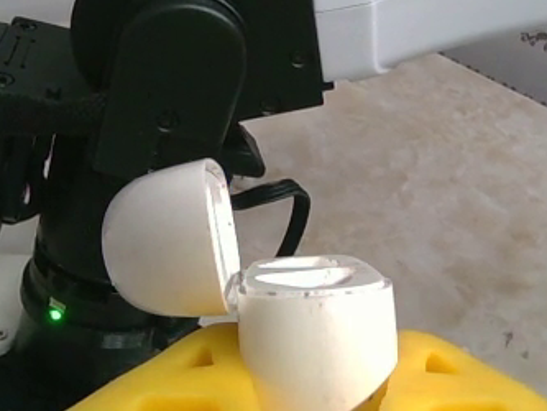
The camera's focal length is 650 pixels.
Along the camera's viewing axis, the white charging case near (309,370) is 8 cm out.
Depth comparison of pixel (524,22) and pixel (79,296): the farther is pixel (79,296).
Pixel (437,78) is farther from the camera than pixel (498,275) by 27 cm.
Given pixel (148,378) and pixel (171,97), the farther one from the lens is pixel (171,97).
